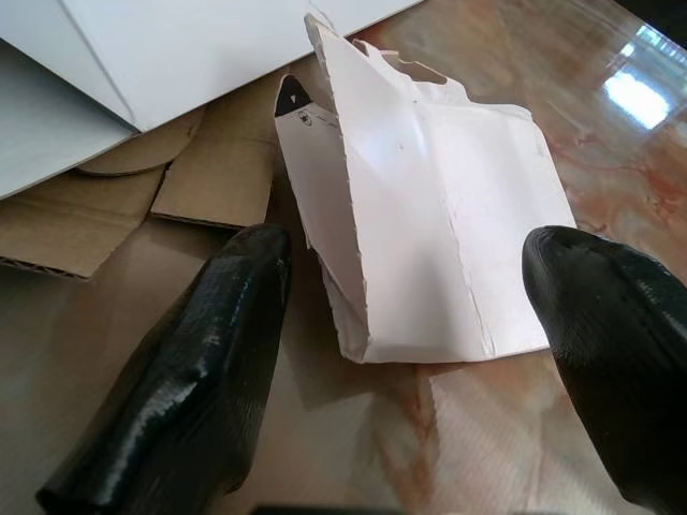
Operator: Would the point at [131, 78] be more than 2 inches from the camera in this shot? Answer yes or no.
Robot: yes
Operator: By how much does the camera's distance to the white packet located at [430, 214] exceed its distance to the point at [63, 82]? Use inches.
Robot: 1.4
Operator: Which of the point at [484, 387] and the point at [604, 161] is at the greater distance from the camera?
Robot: point at [604, 161]
